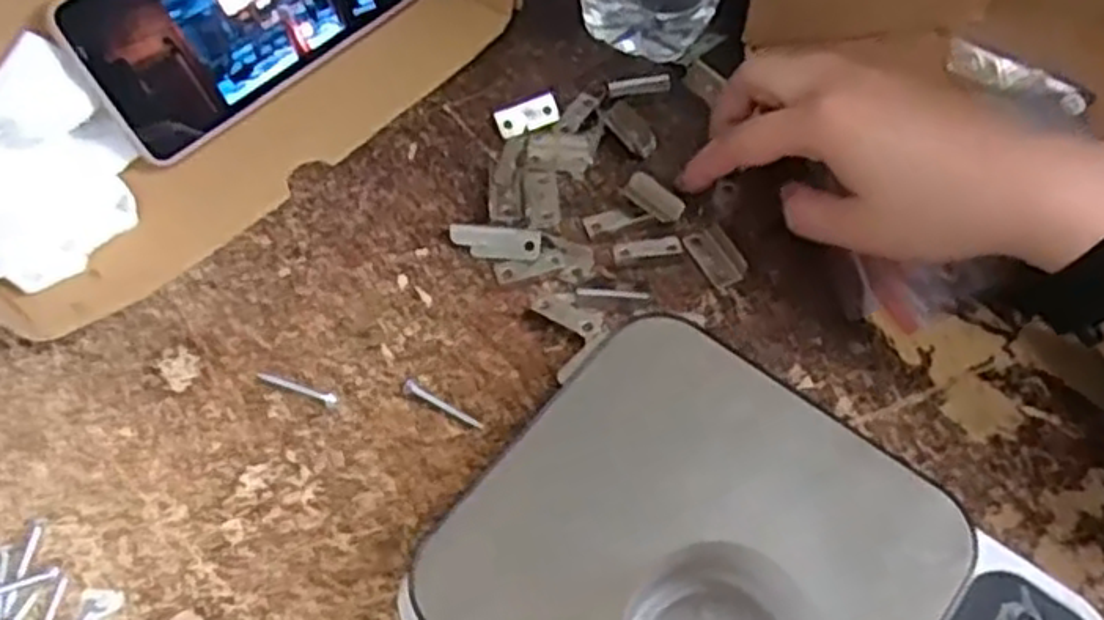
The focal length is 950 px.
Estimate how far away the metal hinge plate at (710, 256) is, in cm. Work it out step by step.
Edges: (697, 229), (736, 283)
Real size ~ 2.8 cm
Size in the image = sqrt((736 - 697)**2 + (283 - 229)**2) = 67 px
Distance from the camera = focal length * real size / size in the image = 950 * 2.8 / 67 = 39.7 cm
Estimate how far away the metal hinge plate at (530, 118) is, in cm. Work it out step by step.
Edges: (496, 127), (557, 104)
Real size ~ 3.0 cm
Size in the image = sqrt((557 - 496)**2 + (127 - 104)**2) = 65 px
Distance from the camera = focal length * real size / size in the image = 950 * 3.0 / 65 = 43.8 cm
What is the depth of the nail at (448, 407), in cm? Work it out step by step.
Edges: (404, 381), (481, 429)
Real size ~ 3.5 cm
Size in the image = sqrt((481 - 404)**2 + (429 - 381)**2) = 91 px
Distance from the camera = focal length * real size / size in the image = 950 * 3.5 / 91 = 36.5 cm
